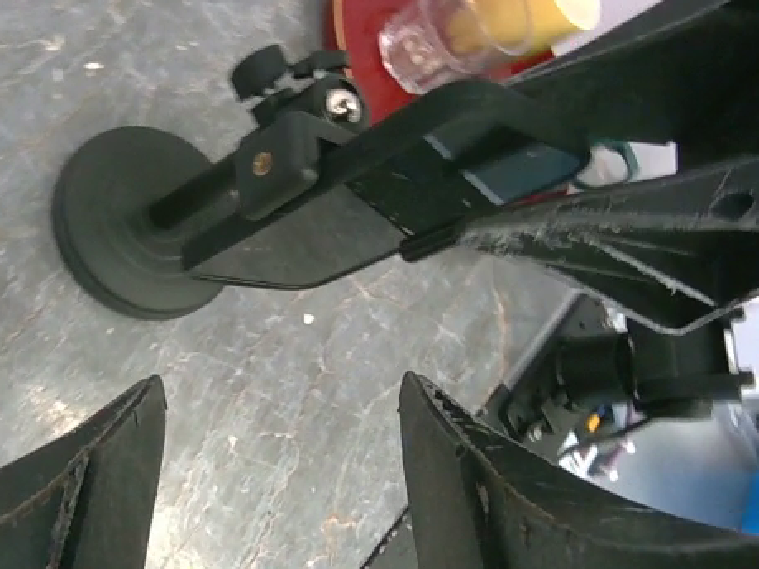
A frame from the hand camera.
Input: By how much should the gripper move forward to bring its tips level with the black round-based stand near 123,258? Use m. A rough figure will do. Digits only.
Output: 0.16
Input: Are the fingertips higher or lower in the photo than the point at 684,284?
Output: lower
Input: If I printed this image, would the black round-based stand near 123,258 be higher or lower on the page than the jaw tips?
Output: higher
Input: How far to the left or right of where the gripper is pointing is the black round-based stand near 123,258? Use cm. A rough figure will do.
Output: 9 to the left
